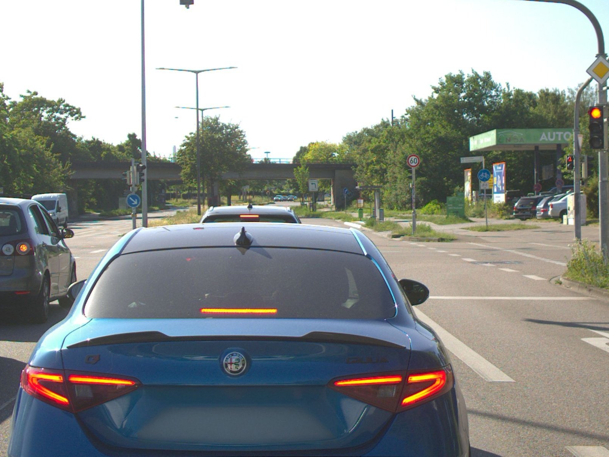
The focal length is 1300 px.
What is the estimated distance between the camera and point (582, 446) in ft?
27.3

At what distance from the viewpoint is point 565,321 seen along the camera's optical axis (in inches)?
685

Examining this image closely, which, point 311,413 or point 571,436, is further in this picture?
point 571,436

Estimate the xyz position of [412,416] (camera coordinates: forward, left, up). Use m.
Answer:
(4.67, -0.39, -0.67)

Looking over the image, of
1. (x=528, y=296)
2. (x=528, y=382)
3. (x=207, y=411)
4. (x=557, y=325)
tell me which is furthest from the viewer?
(x=528, y=296)

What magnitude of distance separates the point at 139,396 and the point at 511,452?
3.93 m

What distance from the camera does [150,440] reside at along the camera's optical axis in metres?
4.58

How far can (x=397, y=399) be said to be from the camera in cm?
462

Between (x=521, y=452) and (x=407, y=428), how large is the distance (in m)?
3.68

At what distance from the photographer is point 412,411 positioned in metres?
4.68

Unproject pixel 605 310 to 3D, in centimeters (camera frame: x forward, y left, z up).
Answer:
(1923, -442, -119)

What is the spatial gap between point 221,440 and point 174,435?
0.17m

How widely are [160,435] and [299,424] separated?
0.49m

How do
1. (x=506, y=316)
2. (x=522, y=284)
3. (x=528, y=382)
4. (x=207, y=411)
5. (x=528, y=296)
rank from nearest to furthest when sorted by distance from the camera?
(x=207, y=411) < (x=528, y=382) < (x=506, y=316) < (x=528, y=296) < (x=522, y=284)

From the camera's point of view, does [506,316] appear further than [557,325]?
Yes

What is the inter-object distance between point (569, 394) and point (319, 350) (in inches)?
253

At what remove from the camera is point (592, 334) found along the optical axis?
15673 mm

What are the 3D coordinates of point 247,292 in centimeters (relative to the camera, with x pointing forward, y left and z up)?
(483, 21, -24)

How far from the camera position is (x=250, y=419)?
460cm

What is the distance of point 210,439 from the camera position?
460 centimetres

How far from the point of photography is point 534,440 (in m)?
8.51

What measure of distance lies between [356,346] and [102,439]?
98 centimetres
